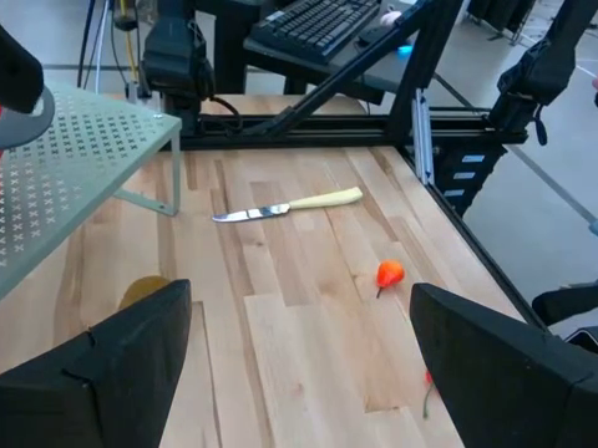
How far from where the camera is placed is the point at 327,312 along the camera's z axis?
438mm

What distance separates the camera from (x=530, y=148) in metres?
2.583

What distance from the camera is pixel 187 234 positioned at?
1.583 feet

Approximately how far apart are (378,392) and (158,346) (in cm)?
34.7

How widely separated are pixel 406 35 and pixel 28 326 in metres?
0.590

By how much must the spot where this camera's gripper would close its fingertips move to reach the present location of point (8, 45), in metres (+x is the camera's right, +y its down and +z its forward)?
(-0.124, -0.096, 0.050)

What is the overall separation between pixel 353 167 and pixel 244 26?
1.239 feet

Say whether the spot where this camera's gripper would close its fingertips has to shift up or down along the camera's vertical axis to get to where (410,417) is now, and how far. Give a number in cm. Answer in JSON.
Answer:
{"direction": "down", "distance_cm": 15.6}

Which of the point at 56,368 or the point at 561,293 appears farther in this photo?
the point at 561,293

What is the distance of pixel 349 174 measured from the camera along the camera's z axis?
632mm

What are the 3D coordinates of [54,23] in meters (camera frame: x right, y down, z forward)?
(-1.816, -1.495, 2.839)

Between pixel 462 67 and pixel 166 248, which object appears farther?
pixel 462 67

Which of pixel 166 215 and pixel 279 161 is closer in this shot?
pixel 166 215

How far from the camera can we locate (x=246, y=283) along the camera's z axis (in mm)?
446

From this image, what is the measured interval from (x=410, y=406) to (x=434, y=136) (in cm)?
49.3

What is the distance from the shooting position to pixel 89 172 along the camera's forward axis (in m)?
0.330

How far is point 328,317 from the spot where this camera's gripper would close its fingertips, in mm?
334

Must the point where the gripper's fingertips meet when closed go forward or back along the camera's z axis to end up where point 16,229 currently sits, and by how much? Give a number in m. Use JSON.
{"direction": "forward", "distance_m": 0.164}

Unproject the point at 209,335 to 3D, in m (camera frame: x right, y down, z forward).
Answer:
(-0.088, 0.110, 0.392)

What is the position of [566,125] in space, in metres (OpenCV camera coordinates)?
(1.833, -0.682, 2.916)

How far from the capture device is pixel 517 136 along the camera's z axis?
786mm

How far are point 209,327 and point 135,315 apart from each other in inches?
13.14

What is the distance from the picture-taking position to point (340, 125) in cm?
70.7

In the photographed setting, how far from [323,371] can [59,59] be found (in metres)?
2.862

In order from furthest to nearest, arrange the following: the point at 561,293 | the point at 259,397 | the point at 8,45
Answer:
the point at 561,293
the point at 259,397
the point at 8,45

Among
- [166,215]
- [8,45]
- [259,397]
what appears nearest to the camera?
[8,45]

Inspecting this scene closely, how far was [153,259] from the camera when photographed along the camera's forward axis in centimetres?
44.6
